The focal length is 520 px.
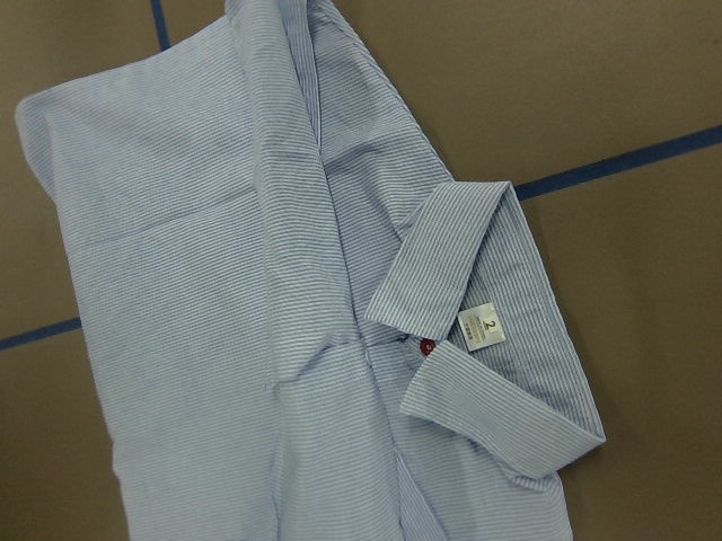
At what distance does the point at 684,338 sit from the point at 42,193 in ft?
1.723

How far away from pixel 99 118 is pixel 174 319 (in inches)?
6.79

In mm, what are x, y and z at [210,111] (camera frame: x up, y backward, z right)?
(121, -399, -116)

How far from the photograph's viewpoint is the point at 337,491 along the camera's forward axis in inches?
14.13

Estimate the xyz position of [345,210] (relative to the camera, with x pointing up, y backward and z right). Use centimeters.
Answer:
(4.1, -36.3, -1.2)

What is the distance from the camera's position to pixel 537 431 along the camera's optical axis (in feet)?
1.015

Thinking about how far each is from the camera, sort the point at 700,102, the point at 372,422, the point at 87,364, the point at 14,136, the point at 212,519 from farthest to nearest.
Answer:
the point at 14,136, the point at 87,364, the point at 212,519, the point at 372,422, the point at 700,102

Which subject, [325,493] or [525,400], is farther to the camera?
[325,493]

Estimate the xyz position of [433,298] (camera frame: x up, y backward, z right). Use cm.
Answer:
(-1.9, -33.6, 4.6)

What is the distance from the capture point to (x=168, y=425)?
0.416 metres

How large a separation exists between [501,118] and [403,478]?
244mm

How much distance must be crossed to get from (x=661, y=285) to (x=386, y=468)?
0.676ft

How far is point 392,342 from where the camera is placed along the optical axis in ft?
1.169

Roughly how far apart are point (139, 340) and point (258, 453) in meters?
0.135

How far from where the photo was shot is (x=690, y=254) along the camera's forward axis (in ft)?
0.978

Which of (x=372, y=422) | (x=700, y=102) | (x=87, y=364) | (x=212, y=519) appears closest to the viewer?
(x=700, y=102)

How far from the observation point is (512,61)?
33.0cm

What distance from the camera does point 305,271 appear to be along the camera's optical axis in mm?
352

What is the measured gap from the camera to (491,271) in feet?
1.092

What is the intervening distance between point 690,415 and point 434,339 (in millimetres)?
152

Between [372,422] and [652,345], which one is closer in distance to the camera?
[652,345]

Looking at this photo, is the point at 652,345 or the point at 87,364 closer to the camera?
the point at 652,345

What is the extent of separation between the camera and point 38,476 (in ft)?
1.536
